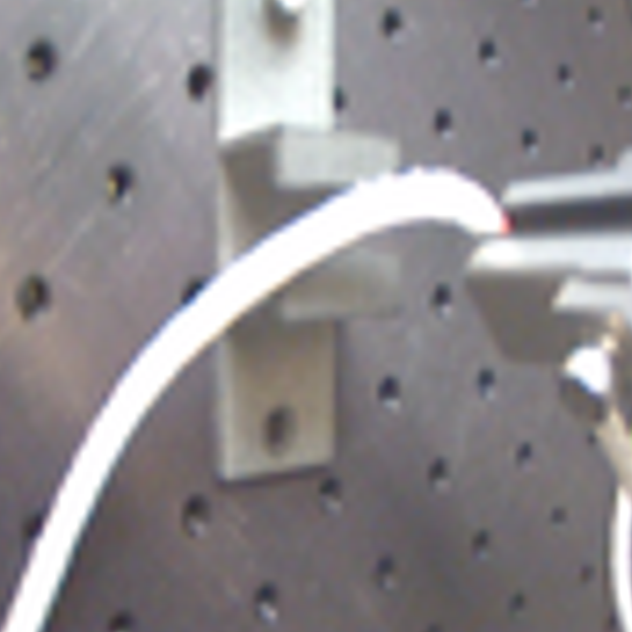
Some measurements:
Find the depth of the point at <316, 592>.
approximately 0.176 m

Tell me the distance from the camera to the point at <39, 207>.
approximately 0.139 m

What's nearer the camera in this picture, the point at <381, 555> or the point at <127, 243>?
the point at <127, 243>

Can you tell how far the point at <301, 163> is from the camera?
approximately 0.138 m

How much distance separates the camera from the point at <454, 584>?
approximately 0.202 m

